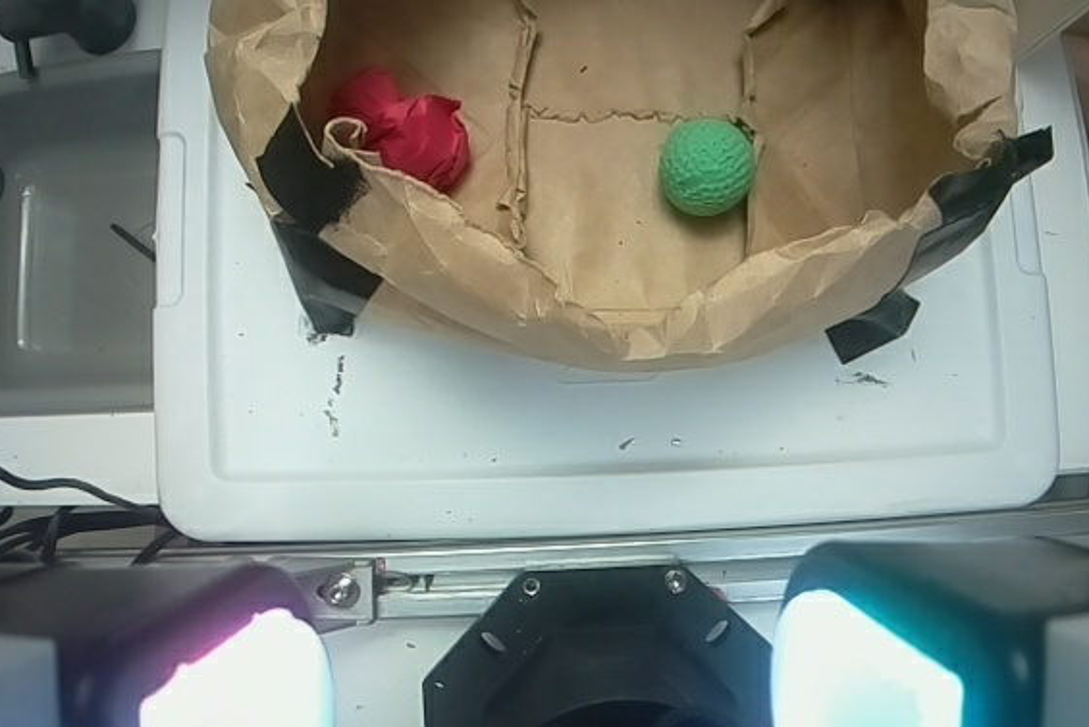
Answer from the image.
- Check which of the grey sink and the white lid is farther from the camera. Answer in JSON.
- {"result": "grey sink"}
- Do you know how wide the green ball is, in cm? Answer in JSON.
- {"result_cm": 3.8}
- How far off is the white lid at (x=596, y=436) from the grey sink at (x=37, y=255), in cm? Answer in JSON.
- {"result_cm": 33.9}
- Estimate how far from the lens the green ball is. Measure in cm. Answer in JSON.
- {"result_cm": 25.3}
